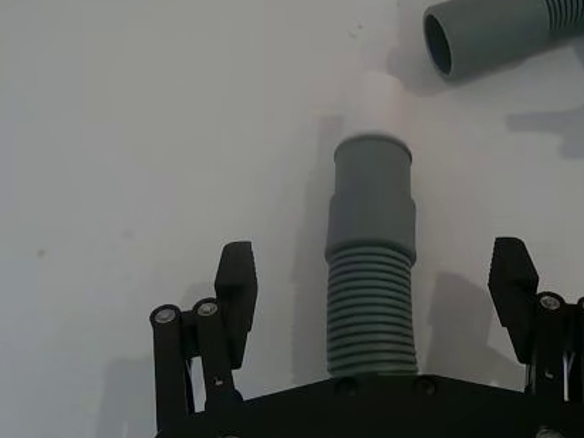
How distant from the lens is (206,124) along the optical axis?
178 millimetres

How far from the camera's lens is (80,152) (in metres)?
0.171

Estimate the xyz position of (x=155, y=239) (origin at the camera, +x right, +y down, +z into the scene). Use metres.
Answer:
(-0.037, 0.005, 0.158)

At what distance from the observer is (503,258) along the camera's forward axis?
13.8cm

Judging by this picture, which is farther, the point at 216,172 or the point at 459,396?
the point at 216,172

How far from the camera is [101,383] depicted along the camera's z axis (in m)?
0.139

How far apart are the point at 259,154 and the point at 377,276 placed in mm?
60

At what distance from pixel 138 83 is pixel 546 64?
0.145 m

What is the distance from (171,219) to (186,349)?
4.9cm

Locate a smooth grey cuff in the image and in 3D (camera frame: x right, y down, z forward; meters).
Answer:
(372,195), at (0.020, -0.006, 0.136)

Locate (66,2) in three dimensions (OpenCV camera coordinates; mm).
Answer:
(-80, -77, 204)

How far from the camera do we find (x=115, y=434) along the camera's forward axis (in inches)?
5.24

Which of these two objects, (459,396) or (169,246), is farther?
(169,246)

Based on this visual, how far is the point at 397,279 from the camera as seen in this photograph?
0.129 metres

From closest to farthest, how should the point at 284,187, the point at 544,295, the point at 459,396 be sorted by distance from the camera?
the point at 459,396 < the point at 544,295 < the point at 284,187

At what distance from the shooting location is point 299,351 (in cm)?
14.3

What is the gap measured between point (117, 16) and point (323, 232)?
0.111m

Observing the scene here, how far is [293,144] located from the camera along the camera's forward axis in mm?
175
